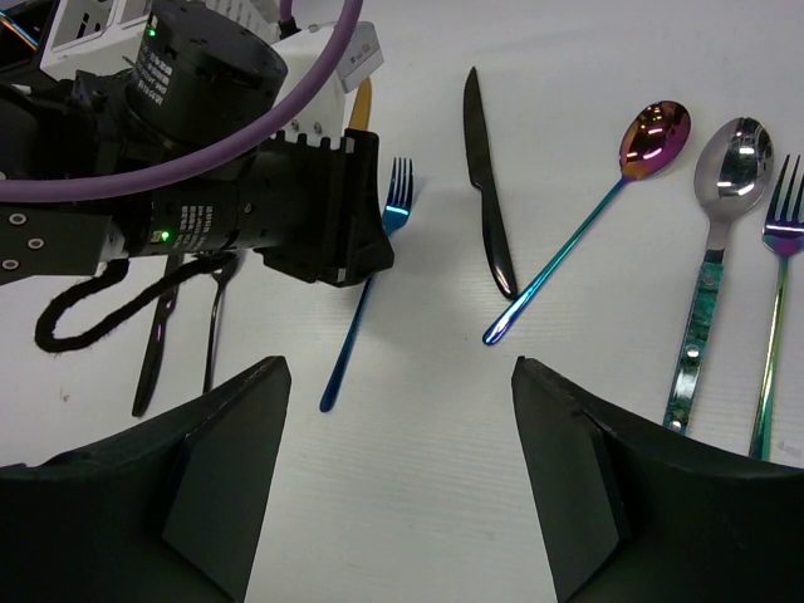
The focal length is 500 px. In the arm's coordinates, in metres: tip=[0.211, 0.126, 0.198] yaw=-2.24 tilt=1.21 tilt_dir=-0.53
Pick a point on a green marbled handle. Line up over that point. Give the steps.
Green marbled handle: pixel (701, 313)
Going straight down, the gripper lands at: (514, 423)
Offset right in the picture ~ 0.119 m
Offset up in the picture ~ 0.060 m
Picture right, in the arm's axes = (cos(yaw), sin(yaw)) = (cos(-2.24), sin(-2.24)) = (-0.620, -0.784)
Picture up, in the arm's axes = (-sin(yaw), cos(yaw)) = (0.784, -0.620)
Move = offset right * picture right + offset up * picture up = 0.119 * (-0.620, -0.784) + 0.060 * (0.784, -0.620) = (-0.027, -0.130) m
New position = tip + move = (0.211, 0.126) + (-0.027, -0.130) = (0.184, -0.004) m
Length of the move = sqrt((-0.027)**2 + (-0.130)**2) = 0.133 m
Lined up to begin with (within 0.02 m)? 0.133 >= 0.02, so no
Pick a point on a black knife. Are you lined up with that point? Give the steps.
Black knife: pixel (475, 135)
Going straight down, the gripper lands at: (514, 423)
Offset right in the picture ~ -0.012 m
Offset up in the picture ~ 0.229 m
Picture right, in the arm's axes = (cos(yaw), sin(yaw)) = (cos(-2.24), sin(-2.24)) = (-0.620, -0.784)
Picture up, in the arm's axes = (-sin(yaw), cos(yaw)) = (0.784, -0.620)
Move = offset right * picture right + offset up * picture up = -0.012 * (-0.620, -0.784) + 0.229 * (0.784, -0.620) = (0.187, -0.133) m
New position = tip + move = (0.211, 0.126) + (0.187, -0.133) = (0.398, -0.007) m
Length of the move = sqrt(0.187**2 + (-0.133)**2) = 0.229 m
Lined up (within 0.02 m)? 0.229 >= 0.02, so no
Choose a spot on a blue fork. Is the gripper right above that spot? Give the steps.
Blue fork: pixel (400, 189)
Going straight down, the gripper lands at: (514, 423)
Offset right in the picture ~ -0.078 m
Offset up in the picture ~ 0.193 m
Picture right, in the arm's axes = (cos(yaw), sin(yaw)) = (cos(-2.24), sin(-2.24)) = (-0.620, -0.784)
Picture up, in the arm's axes = (-sin(yaw), cos(yaw)) = (0.784, -0.620)
Move = offset right * picture right + offset up * picture up = -0.078 * (-0.620, -0.784) + 0.193 * (0.784, -0.620) = (0.200, -0.059) m
New position = tip + move = (0.211, 0.126) + (0.200, -0.059) = (0.411, 0.067) m
Length of the move = sqrt(0.200**2 + (-0.059)**2) = 0.209 m
Lined up (within 0.02 m)? 0.209 >= 0.02, so no
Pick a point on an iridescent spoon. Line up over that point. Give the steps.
Iridescent spoon: pixel (657, 135)
Going straight down, the gripper lands at: (514, 423)
Offset right in the picture ~ 0.113 m
Offset up in the picture ~ 0.181 m
Picture right, in the arm's axes = (cos(yaw), sin(yaw)) = (cos(-2.24), sin(-2.24)) = (-0.620, -0.784)
Picture up, in the arm's axes = (-sin(yaw), cos(yaw)) = (0.784, -0.620)
Move = offset right * picture right + offset up * picture up = 0.113 * (-0.620, -0.784) + 0.181 * (0.784, -0.620) = (0.072, -0.201) m
New position = tip + move = (0.211, 0.126) + (0.072, -0.201) = (0.283, -0.075) m
Length of the move = sqrt(0.072**2 + (-0.201)**2) = 0.214 m
Lined up to begin with (within 0.02 m)? 0.214 >= 0.02, so no
